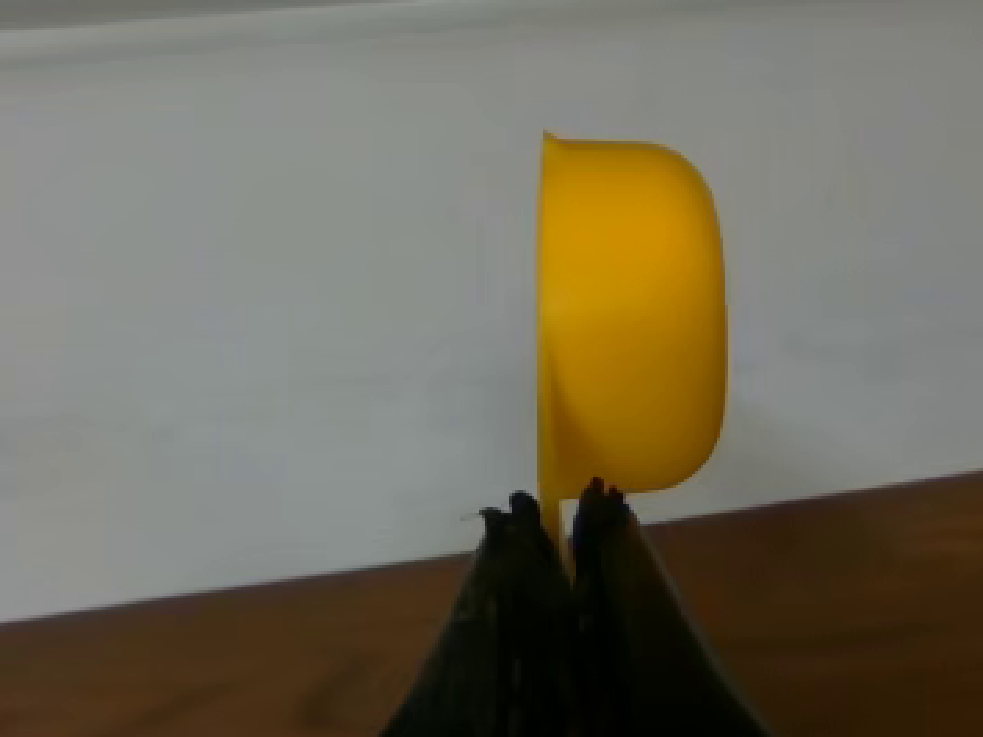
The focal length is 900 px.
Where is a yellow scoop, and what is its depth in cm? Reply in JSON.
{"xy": [632, 281], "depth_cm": 10.2}
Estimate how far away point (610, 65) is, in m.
0.438
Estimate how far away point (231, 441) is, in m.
0.516
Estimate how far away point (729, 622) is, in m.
0.554
